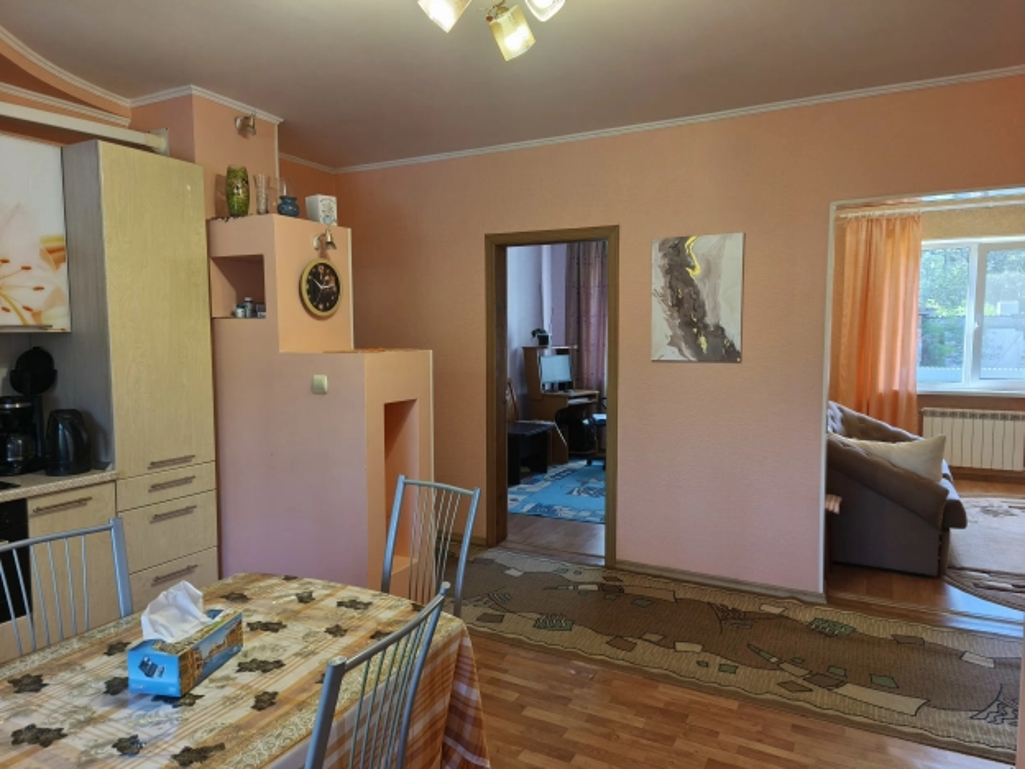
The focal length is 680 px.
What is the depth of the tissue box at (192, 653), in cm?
144.4
